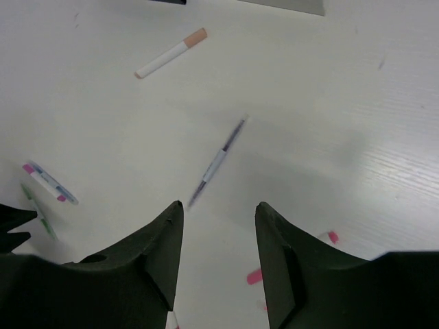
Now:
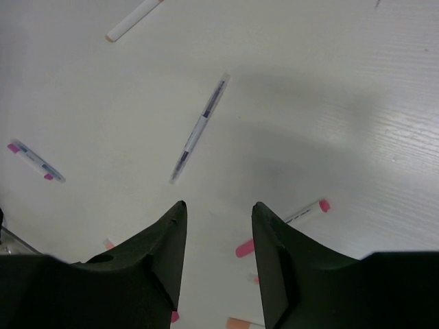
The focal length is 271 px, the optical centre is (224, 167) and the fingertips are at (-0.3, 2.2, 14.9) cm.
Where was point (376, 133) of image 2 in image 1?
[380, 174]
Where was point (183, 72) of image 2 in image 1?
[205, 110]
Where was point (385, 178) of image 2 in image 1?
[387, 214]
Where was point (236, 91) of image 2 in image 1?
[254, 130]
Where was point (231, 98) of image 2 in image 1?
[249, 136]
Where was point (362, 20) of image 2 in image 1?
[367, 78]
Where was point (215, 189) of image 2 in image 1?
[229, 218]
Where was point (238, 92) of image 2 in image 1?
[256, 131]
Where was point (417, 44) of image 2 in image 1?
[414, 101]
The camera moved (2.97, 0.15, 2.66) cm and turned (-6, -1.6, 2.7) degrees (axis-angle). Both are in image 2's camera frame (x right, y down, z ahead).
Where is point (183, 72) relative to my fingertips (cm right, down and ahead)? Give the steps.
Same point in image 1: (205, 110)
Lens distortion: small
With the camera's turn undone = (205, 110) rotated by (6, 1.6, -2.7) degrees = (209, 81)
Parallax in x = 209 - 183 = 26 px
Pixels from centre = 209 - 224 = -15 px
Depth = (focal length · move right - pixels from centre · move ahead) / parallax = (271 · 2.97 - (-15) · 2.66) / 26 = (804.87 - (-39.9)) / 26 = 844.77 / 26 = 32.5 cm
Right of the camera = (x - centre x) · depth / focal length = (183 - 224) · 32.5 / 271 = -4.9 cm
Down from the camera = (y - centre y) · depth / focal length = (72 - 167) · 32.5 / 271 = -11.4 cm
Offset = (right, down, depth) - fingertips = (-4.9, -11.4, 32.5) - (-0.3, 2.2, 14.9) = (-4.6, -13.6, 17.6) cm
Would closing now pinch that exact spot? no
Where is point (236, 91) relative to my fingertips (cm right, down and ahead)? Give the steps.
Same point in image 1: (254, 130)
Lens distortion: small
With the camera's turn undone = (254, 130) rotated by (6, 1.6, -2.7) degrees = (260, 99)
Parallax in x = 260 - 236 = 24 px
Pixels from centre = 260 - 224 = 36 px
Depth = (focal length · move right - pixels from centre · move ahead) / parallax = (271 · 2.97 - 36 · 2.66) / 24 = (804.87 - 95.76) / 24 = 709.11 / 24 = 29.5 cm
Right of the camera ≈ 1.4 cm
Down from the camera ≈ -8.4 cm
Offset = (right, down, depth) - fingertips = (1.4, -8.4, 29.5) - (-0.3, 2.2, 14.9) = (1.7, -10.6, 14.6) cm
Would closing now pinch that exact spot? no
